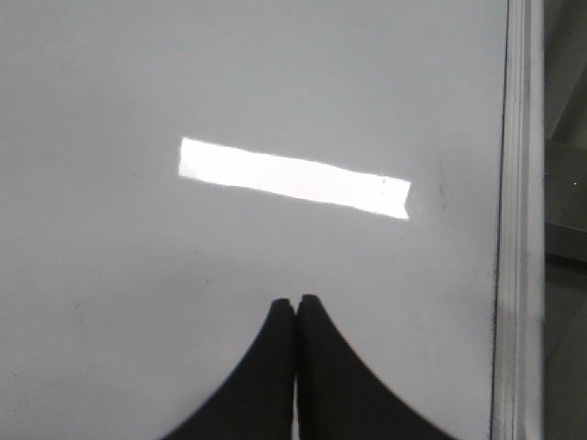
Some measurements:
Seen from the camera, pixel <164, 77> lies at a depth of 20.9 centimetres.
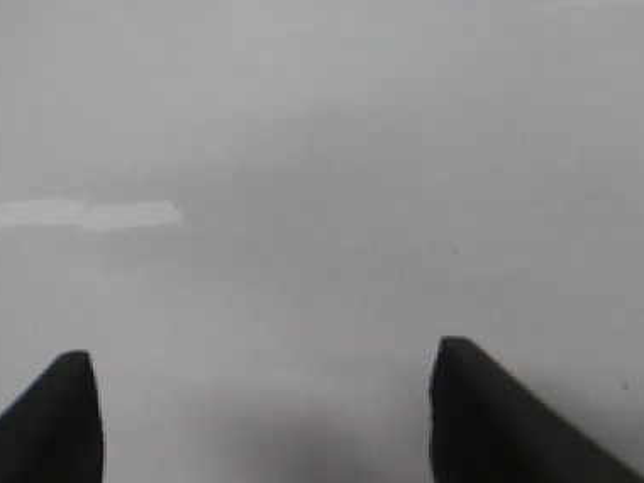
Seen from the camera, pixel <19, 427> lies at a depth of 9.1 centimetres.
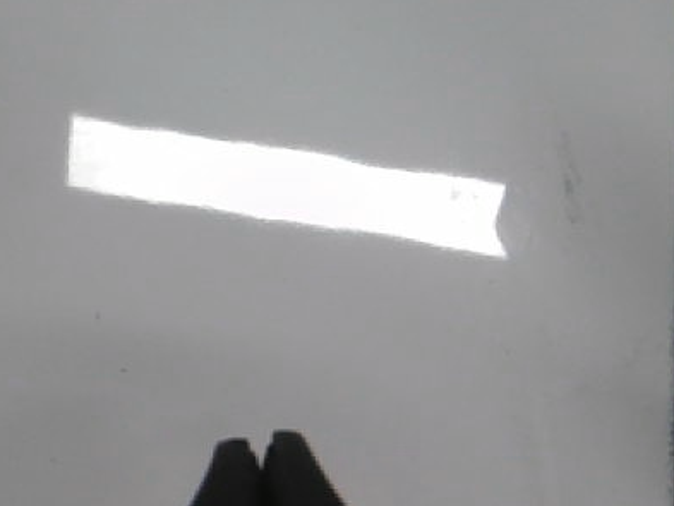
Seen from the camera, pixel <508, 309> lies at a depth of 20.4 centimetres.
